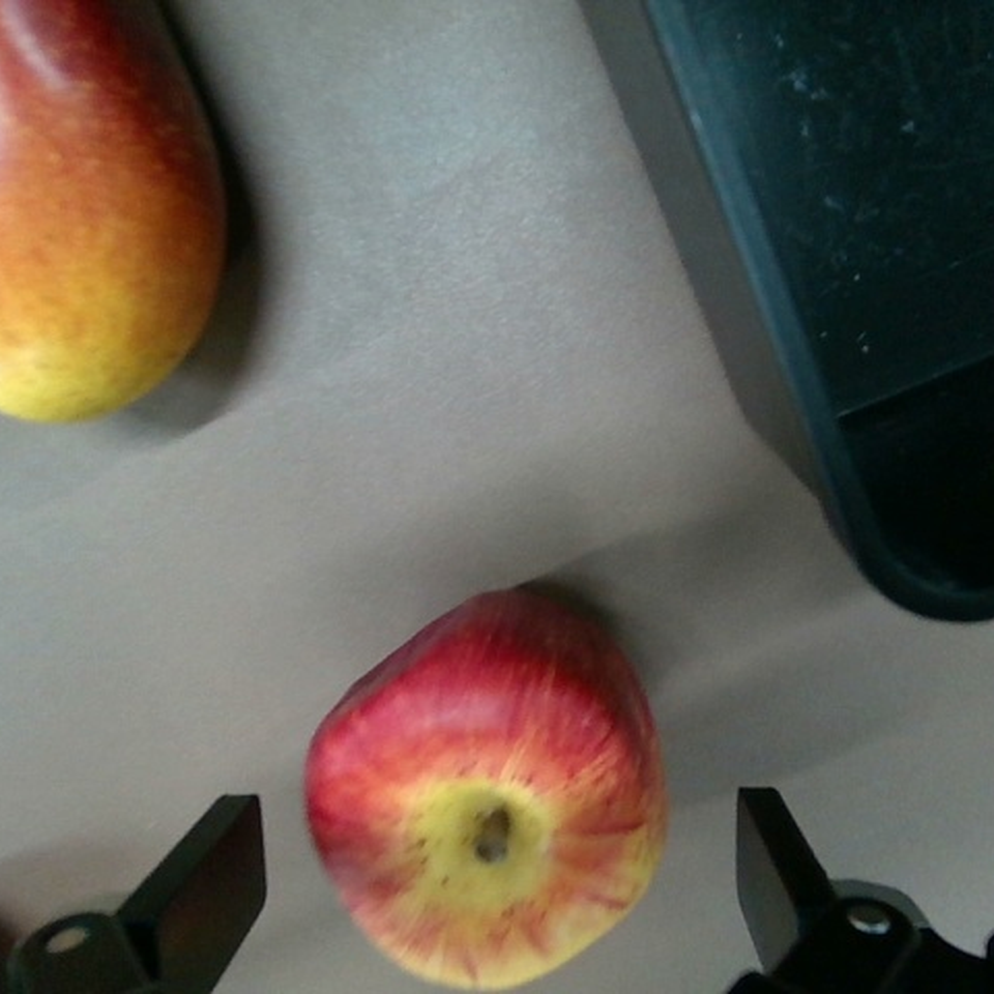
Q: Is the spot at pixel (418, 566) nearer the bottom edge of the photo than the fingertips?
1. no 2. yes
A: 1.
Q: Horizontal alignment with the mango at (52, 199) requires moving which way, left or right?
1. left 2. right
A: 1.
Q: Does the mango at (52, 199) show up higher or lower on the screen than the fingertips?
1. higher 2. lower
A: 1.
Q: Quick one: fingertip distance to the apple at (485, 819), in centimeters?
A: 2.5 cm
